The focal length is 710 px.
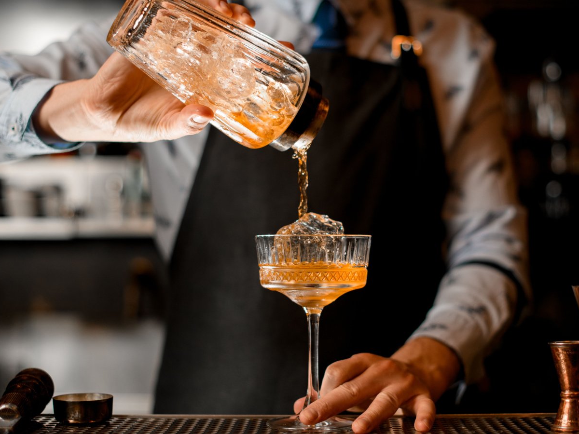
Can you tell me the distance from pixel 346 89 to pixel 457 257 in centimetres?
44

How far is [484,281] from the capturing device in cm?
142

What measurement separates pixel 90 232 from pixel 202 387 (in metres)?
1.66

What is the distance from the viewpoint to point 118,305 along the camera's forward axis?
10.8 ft

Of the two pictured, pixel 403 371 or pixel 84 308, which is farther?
pixel 84 308

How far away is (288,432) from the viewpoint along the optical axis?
86 cm

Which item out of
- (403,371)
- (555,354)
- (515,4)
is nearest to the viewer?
(555,354)

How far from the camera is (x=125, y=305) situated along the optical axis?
328 centimetres

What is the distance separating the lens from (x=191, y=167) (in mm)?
1631

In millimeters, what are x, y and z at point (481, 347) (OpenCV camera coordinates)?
(362, 246, 1339)

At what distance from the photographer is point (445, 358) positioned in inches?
48.8

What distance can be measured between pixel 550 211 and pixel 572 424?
231 centimetres

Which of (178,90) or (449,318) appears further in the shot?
(449,318)

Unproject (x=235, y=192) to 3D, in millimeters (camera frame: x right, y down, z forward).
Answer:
(-118, -54, 1555)

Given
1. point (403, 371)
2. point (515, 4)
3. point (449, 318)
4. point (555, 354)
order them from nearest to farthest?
point (555, 354) < point (403, 371) < point (449, 318) < point (515, 4)

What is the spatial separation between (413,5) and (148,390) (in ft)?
7.28

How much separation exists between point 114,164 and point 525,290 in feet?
6.95

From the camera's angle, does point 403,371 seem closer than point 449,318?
Yes

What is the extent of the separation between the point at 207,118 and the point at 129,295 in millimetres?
2489

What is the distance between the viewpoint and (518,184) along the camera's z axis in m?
3.02

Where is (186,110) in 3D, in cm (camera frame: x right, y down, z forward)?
(-13, -13, 89)

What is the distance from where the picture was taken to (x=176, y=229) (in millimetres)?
1682

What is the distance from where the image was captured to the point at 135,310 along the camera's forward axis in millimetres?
3209
